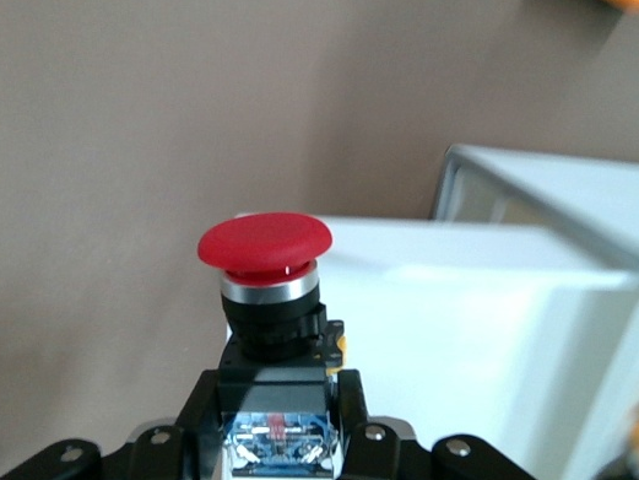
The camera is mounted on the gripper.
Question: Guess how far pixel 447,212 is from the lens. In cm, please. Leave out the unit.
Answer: 39.4

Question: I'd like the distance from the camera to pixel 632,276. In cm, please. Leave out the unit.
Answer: 22.6

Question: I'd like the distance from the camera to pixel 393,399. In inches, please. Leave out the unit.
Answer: 13.8

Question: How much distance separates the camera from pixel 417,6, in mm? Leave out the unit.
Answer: 339

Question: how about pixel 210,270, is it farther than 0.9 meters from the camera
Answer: no

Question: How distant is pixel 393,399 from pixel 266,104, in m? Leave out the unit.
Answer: 0.237

